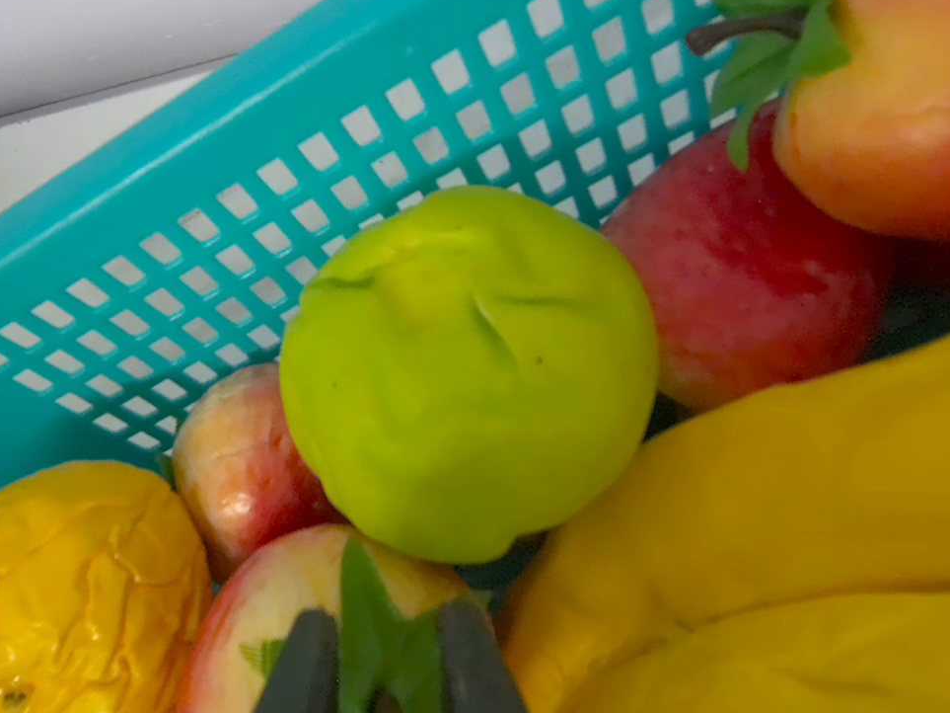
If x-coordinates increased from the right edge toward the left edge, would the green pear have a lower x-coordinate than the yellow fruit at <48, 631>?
Yes.
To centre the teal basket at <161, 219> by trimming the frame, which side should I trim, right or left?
Right.
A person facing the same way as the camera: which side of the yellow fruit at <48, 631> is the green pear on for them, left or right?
Right.
